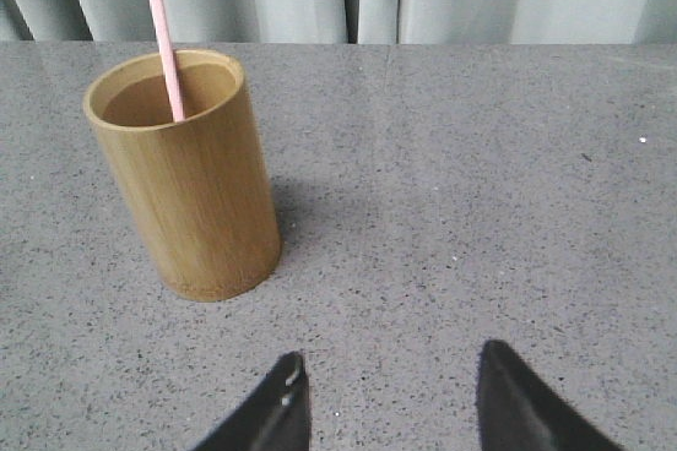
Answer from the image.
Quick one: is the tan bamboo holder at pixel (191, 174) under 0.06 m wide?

No

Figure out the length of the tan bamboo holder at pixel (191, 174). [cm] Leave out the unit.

14.7

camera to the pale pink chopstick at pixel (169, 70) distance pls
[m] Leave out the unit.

0.330

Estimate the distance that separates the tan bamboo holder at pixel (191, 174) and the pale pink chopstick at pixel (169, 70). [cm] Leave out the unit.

6.6

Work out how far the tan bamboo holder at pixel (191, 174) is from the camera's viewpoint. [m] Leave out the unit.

0.305

